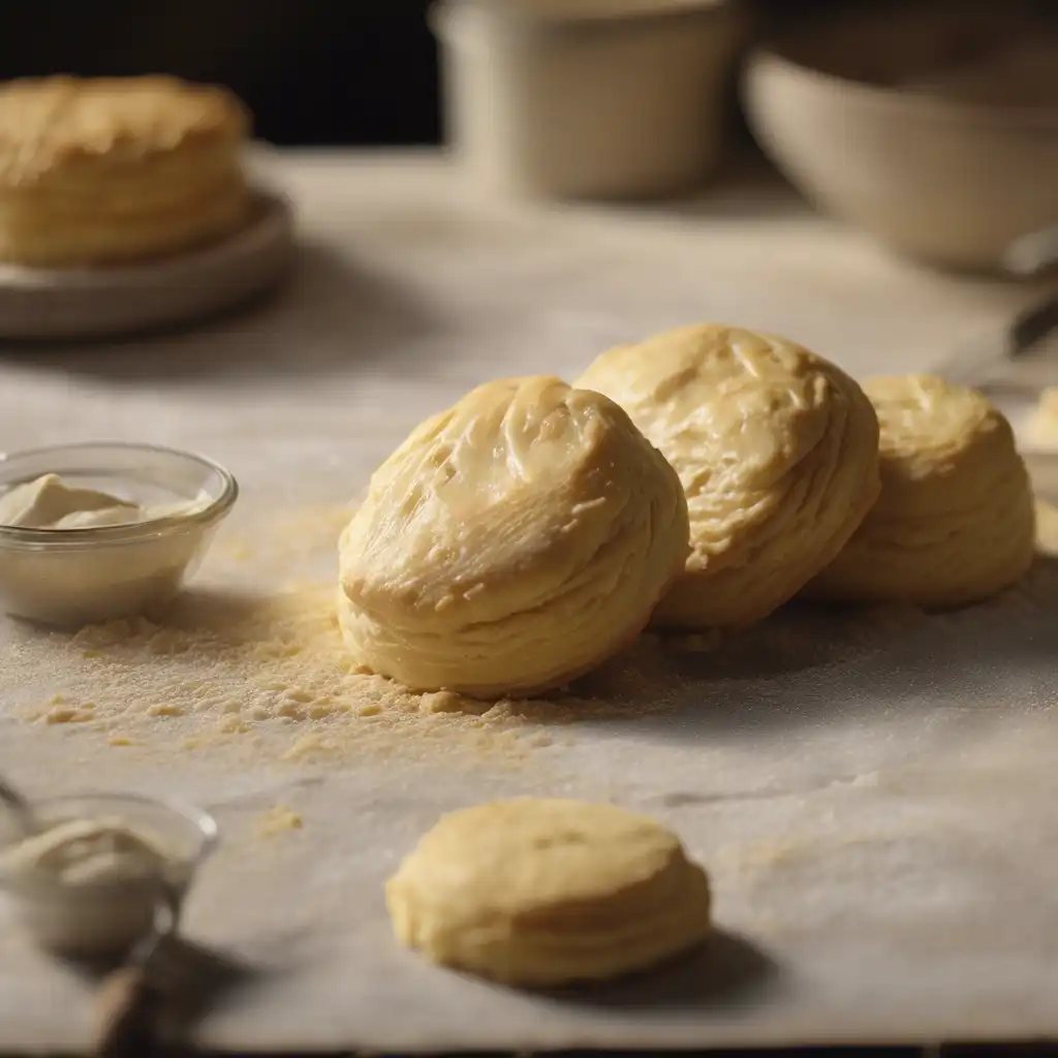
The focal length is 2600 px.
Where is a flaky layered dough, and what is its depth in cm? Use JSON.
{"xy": [510, 542], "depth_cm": 50.2}
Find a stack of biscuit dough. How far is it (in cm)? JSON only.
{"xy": [671, 510], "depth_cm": 51.7}
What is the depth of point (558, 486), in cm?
50.6
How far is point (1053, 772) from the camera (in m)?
0.49
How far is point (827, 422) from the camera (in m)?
0.54
